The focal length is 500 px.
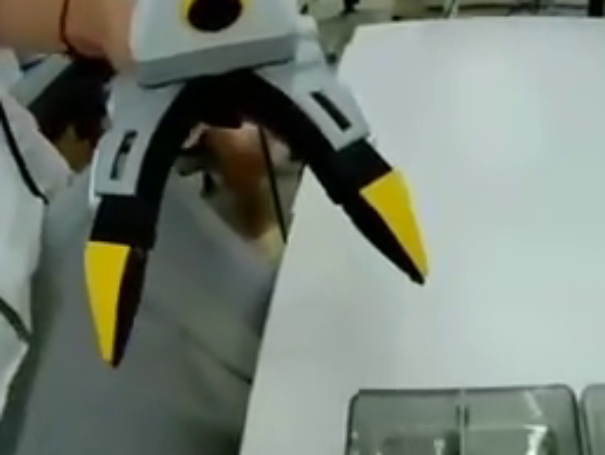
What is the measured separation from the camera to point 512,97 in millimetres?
497

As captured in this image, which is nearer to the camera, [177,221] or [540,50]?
[177,221]

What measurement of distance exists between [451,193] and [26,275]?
0.327 metres

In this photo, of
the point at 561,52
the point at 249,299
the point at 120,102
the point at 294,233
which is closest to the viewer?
the point at 120,102

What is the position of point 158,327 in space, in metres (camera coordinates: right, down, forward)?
(-0.098, 0.062, 0.317)

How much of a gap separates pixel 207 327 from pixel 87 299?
0.095m

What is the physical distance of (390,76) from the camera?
58.9cm

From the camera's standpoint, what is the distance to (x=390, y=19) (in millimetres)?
2474

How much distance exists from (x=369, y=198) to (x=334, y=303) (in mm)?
156

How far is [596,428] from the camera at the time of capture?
20.4cm

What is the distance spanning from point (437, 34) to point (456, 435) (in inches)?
22.93

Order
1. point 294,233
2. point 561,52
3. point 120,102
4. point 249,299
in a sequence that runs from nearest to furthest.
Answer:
point 120,102 → point 249,299 → point 294,233 → point 561,52

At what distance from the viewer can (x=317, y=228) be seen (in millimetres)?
419

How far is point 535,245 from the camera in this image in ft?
1.123

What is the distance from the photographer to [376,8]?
2.649 m

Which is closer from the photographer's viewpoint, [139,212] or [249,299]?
[139,212]

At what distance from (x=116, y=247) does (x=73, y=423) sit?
4.85 inches

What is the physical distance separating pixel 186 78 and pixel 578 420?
257 mm

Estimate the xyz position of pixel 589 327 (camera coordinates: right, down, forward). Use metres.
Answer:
(0.186, 0.063, 0.279)

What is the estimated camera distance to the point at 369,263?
1.224 ft

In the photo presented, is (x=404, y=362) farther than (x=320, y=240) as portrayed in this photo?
No

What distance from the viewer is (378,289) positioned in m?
0.353

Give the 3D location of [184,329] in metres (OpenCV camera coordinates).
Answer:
(-0.084, 0.067, 0.331)
